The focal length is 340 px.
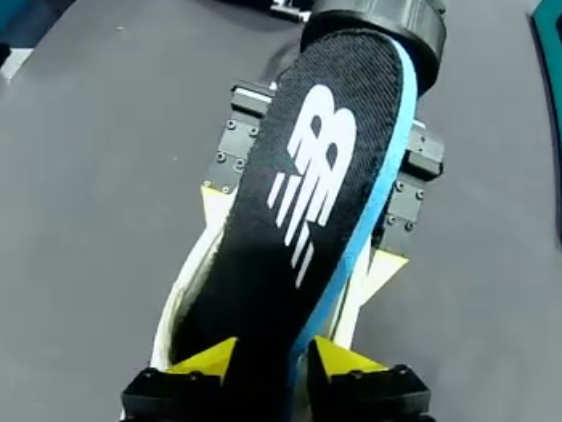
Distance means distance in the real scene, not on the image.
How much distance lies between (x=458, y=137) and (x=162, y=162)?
0.245m

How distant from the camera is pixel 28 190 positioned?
241 millimetres

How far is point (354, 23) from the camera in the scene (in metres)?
0.122

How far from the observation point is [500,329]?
0.208 meters

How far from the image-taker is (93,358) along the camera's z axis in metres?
0.199

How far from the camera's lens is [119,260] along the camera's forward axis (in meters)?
0.223

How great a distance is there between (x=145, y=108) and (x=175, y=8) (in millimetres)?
142

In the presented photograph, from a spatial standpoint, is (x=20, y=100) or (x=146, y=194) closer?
(x=146, y=194)

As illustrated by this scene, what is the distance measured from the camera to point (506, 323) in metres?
0.209

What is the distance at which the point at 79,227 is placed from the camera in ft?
0.758

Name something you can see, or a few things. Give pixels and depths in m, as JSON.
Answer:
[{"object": "insole", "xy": [309, 185], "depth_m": 0.106}]

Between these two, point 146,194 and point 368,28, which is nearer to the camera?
point 368,28

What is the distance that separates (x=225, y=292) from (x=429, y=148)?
139 mm

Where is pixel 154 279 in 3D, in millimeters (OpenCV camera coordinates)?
(-87, 47, 220)

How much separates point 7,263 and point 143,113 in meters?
0.180

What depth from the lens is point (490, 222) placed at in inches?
9.29

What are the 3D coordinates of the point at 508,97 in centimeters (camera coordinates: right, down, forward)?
(23.5, -11.9, 28.1)

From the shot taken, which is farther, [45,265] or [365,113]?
[45,265]
